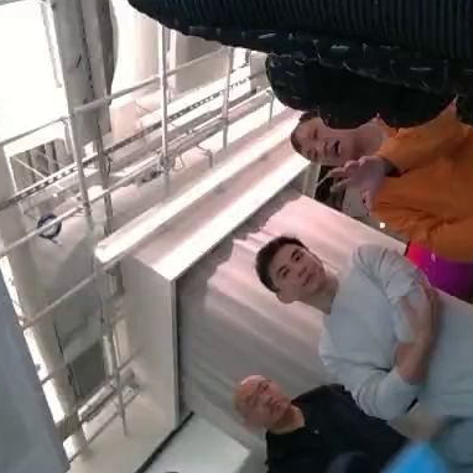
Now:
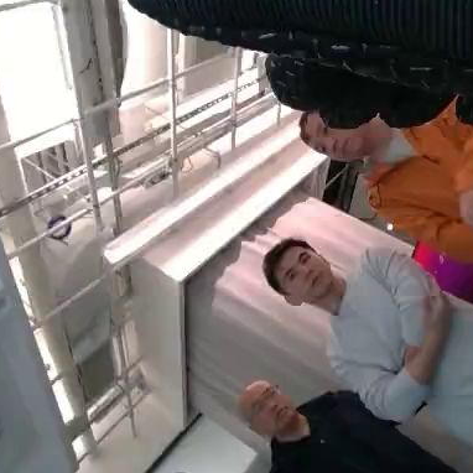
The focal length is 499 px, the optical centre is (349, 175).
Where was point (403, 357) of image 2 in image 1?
[395, 355]
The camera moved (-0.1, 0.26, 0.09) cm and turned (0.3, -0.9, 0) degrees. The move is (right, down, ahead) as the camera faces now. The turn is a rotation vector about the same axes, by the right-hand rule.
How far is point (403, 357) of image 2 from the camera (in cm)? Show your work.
Match in image 1: (395, 355)
Lens distortion: small
Corrected for the turn = (395, 355) rotated by (-0.3, 0.9, 0) degrees = (403, 358)
Parallax in y = 358 - 357 = 1 px, too small to triangulate
Depth by eye ≈ 131.5 cm
